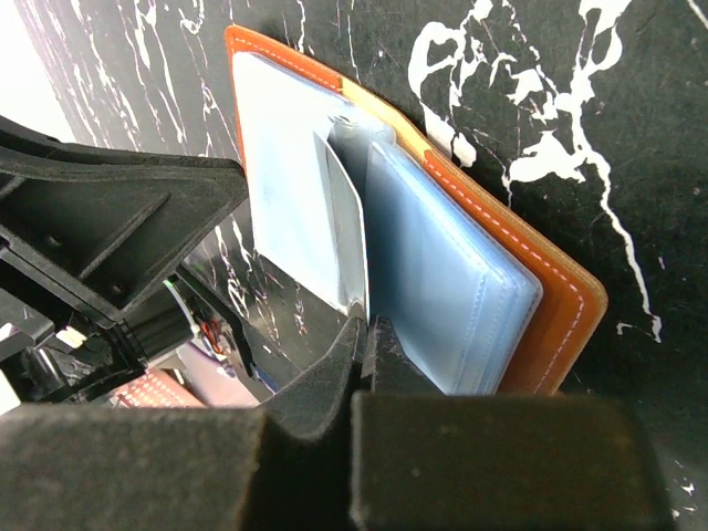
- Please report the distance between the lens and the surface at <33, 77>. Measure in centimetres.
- Roughly 58.7 centimetres.
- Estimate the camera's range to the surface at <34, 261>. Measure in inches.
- Roughly 7.5 inches.
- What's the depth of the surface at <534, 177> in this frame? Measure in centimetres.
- Roughly 10.9 centimetres.
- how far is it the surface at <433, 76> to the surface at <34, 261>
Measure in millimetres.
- Roughly 163 millimetres.
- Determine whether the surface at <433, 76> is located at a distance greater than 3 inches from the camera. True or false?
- True.
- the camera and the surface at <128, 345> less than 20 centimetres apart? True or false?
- False.
